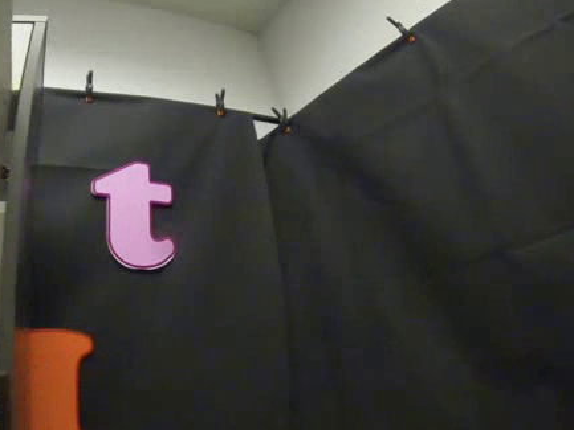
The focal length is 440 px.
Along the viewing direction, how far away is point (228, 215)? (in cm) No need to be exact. 101 centimetres
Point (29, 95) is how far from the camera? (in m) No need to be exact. 0.41 metres
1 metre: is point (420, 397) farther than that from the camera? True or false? false
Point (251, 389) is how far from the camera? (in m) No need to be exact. 0.83 metres
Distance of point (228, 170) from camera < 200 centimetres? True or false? true
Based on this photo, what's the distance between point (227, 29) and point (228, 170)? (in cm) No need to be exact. 134 centimetres
